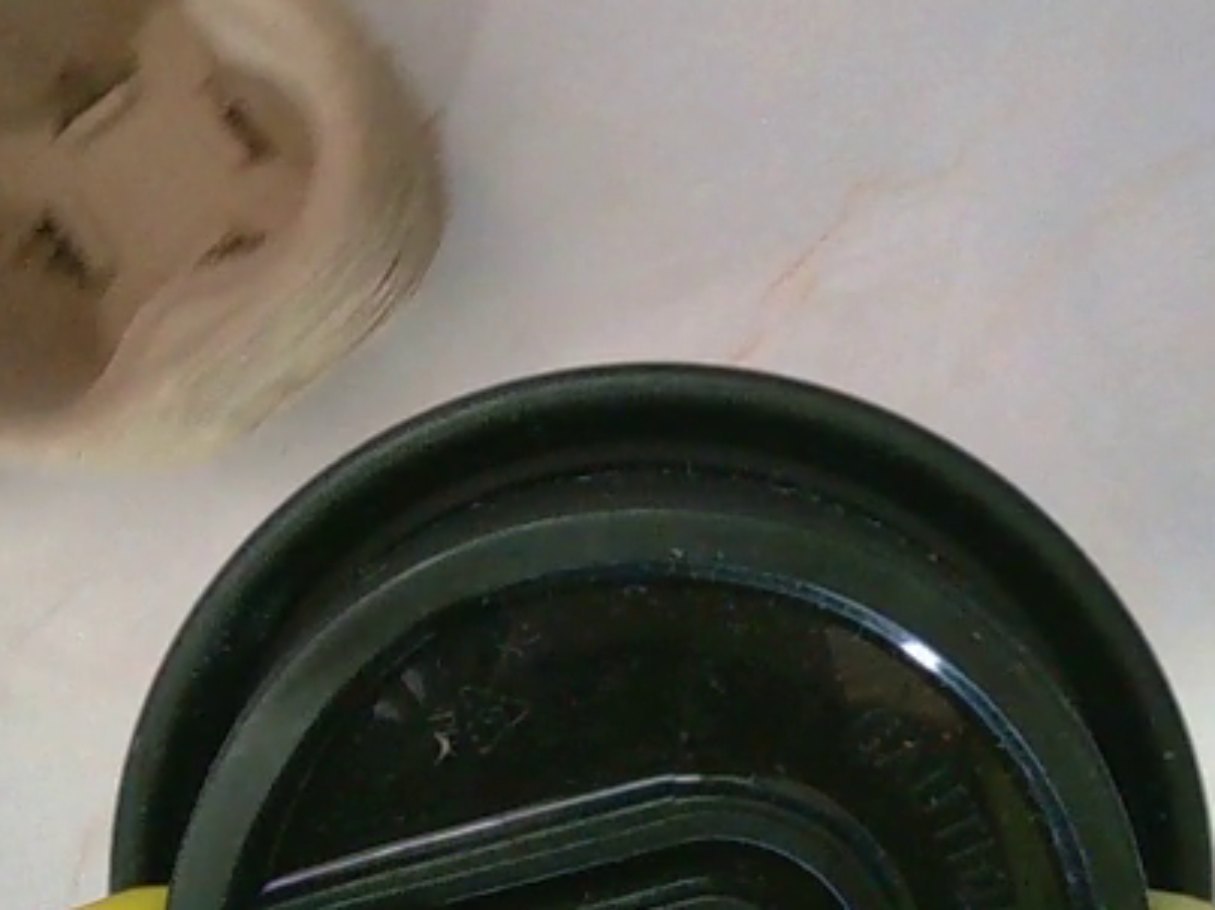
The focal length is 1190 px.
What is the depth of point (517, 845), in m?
0.08
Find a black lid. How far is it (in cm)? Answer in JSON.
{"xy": [661, 790], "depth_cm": 8.3}
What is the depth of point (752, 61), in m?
0.27
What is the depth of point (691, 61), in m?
0.27
